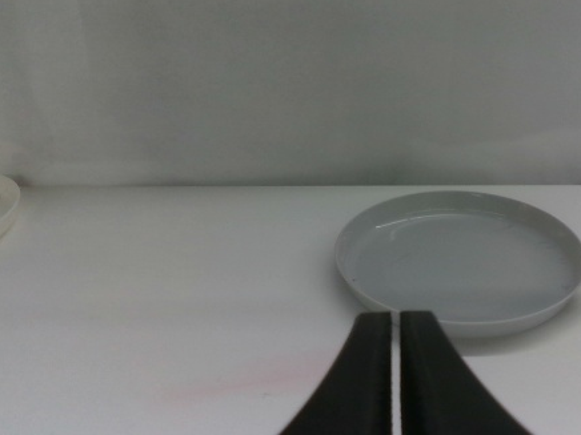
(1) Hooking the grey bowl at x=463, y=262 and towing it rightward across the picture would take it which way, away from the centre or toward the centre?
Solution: away from the centre
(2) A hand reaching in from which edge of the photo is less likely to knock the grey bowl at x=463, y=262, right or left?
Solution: left
